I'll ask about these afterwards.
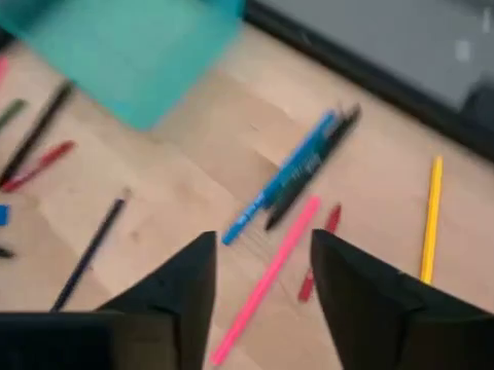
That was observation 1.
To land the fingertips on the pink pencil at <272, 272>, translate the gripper 2.4cm to the right, 11.1cm down and 14.3cm forward.
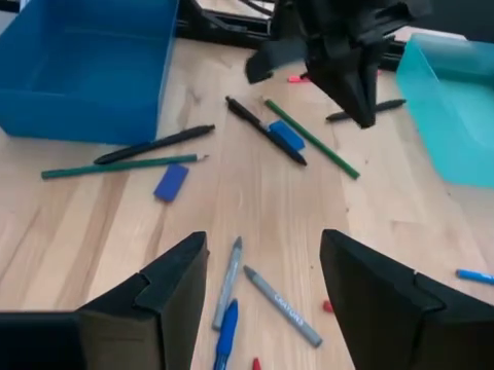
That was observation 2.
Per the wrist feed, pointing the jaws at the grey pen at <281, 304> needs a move down.
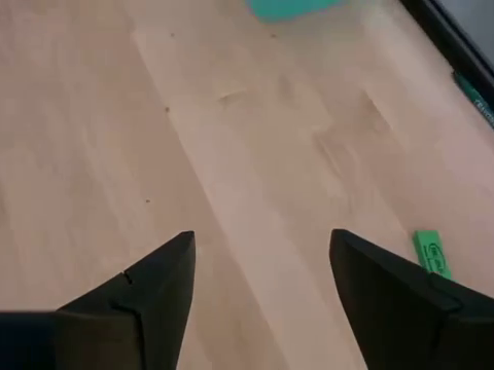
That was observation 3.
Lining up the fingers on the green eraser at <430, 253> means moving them 15.2cm to the right and 9.0cm down.
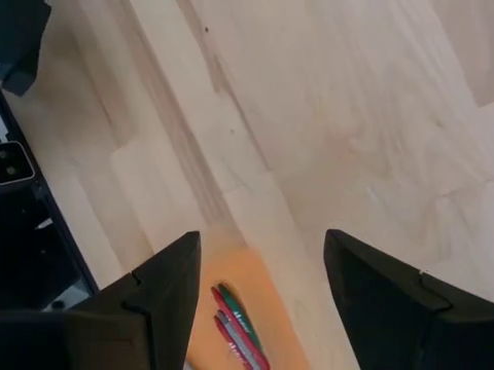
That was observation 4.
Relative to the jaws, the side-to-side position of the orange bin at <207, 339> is 3.3cm to the left.
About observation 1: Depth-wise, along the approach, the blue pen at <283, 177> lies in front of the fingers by 19.1cm.
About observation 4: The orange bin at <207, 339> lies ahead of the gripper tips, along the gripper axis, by 14.8cm.
